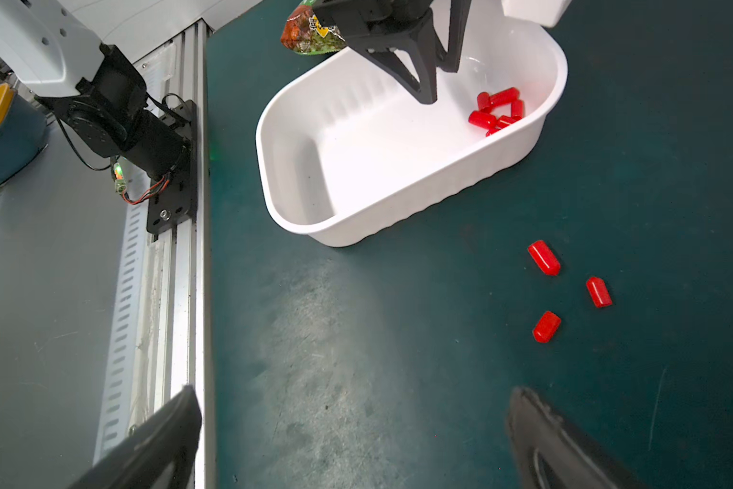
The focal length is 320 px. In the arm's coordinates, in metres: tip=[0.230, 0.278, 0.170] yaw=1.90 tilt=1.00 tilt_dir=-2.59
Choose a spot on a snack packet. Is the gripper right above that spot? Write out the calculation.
Snack packet: at (310, 38)
Going straight down, the gripper lands at: (423, 415)
Error right in the picture: about -0.095 m
Error up in the picture: about 0.391 m
Picture right, in the arm's axes = (cos(yaw), sin(yaw)) = (cos(1.90), sin(1.90)) = (-0.323, 0.946)
Picture up, in the arm's axes = (-sin(yaw), cos(yaw)) = (-0.946, -0.323)
Move = error right * picture right + error up * picture up = -0.095 * (-0.323, 0.946) + 0.391 * (-0.946, -0.323) = (-0.339, -0.216) m
Goal = tip + move = (0.230, 0.278) + (-0.339, -0.216) = (-0.109, 0.062) m
Distance to move = sqrt((-0.339)^2 + (-0.216)^2) = 0.402 m
Lined up (within 0.02 m)? 0.402 >= 0.02, so no
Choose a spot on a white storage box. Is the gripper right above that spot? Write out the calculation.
White storage box: at (364, 156)
Going straight down, the gripper lands at: (423, 415)
Error right in the picture: about -0.038 m
Error up in the picture: about 0.227 m
Picture right, in the arm's axes = (cos(yaw), sin(yaw)) = (cos(1.90), sin(1.90)) = (-0.323, 0.946)
Picture up, in the arm's axes = (-sin(yaw), cos(yaw)) = (-0.946, -0.323)
Move = error right * picture right + error up * picture up = -0.038 * (-0.323, 0.946) + 0.227 * (-0.946, -0.323) = (-0.202, -0.109) m
Goal = tip + move = (0.230, 0.278) + (-0.202, -0.109) = (0.028, 0.169) m
Distance to move = sqrt((-0.202)^2 + (-0.109)^2) = 0.230 m
Lined up (within 0.02 m)? 0.230 >= 0.02, so no
